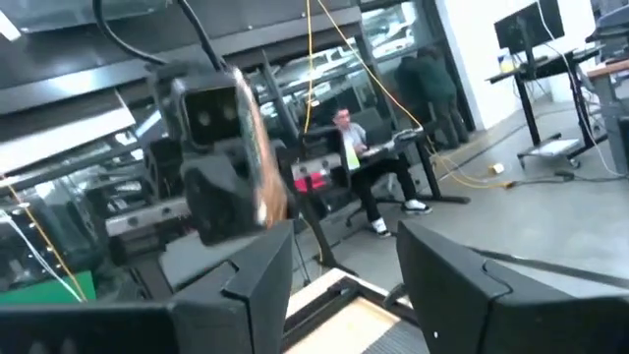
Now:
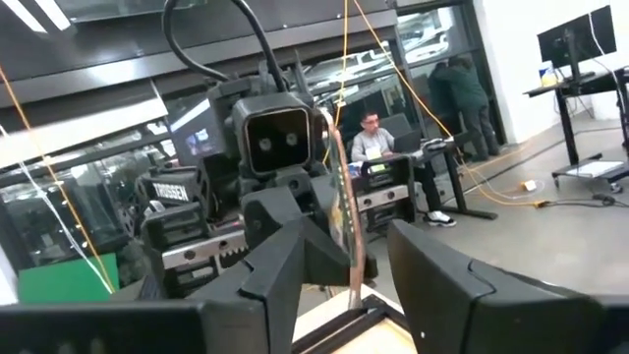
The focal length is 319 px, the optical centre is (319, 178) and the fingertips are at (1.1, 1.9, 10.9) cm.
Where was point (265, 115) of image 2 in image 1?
[202, 91]
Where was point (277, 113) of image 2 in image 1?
[213, 89]
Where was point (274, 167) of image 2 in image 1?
[214, 140]
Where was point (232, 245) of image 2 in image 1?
[175, 211]
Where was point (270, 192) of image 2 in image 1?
[208, 159]
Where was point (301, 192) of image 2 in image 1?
[239, 160]
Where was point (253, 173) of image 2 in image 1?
[193, 147]
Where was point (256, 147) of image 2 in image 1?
[196, 123]
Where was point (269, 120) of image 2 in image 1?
[207, 97]
